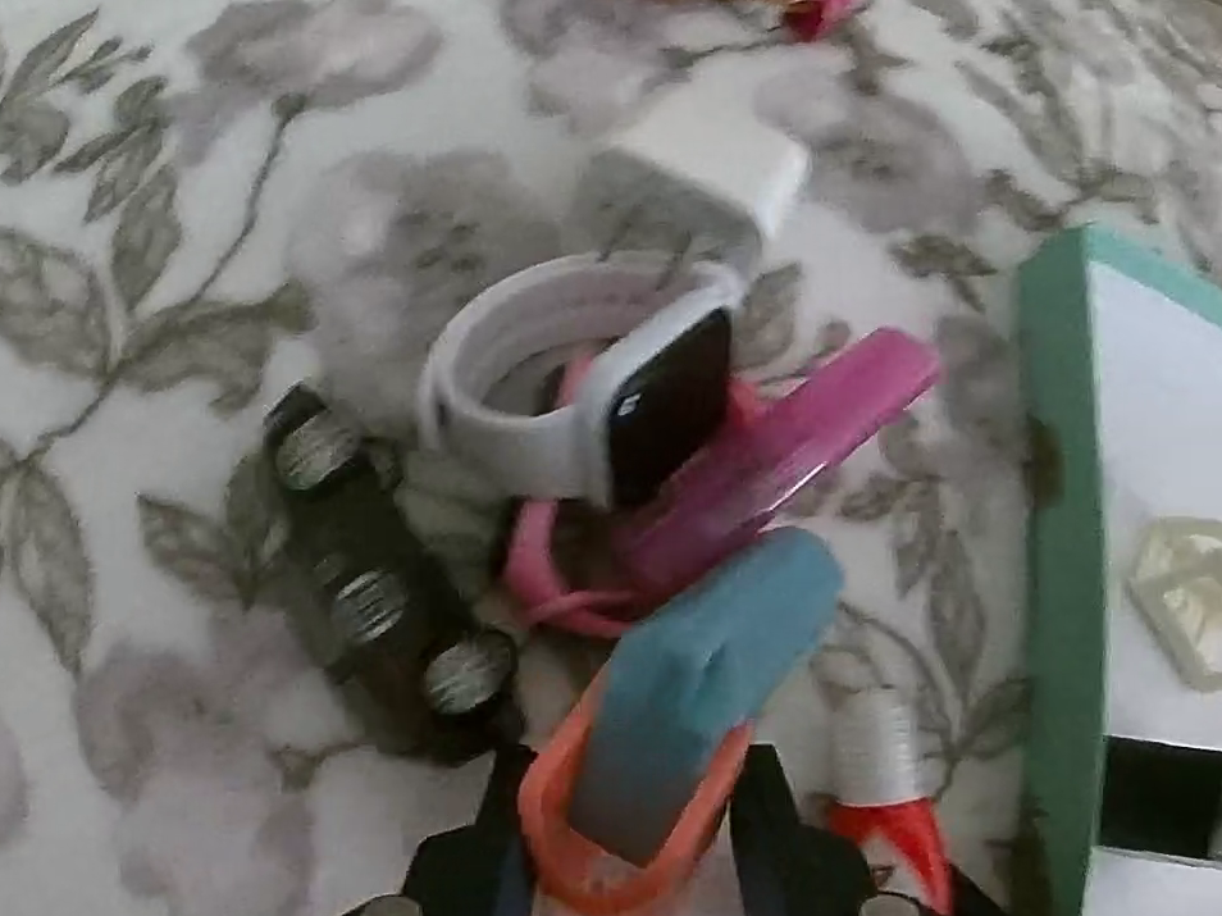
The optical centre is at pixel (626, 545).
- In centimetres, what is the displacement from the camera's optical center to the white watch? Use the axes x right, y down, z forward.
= (0.4, -2.8, 13.0)
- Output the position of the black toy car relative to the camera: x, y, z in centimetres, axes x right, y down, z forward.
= (-4.0, 0.7, 12.2)
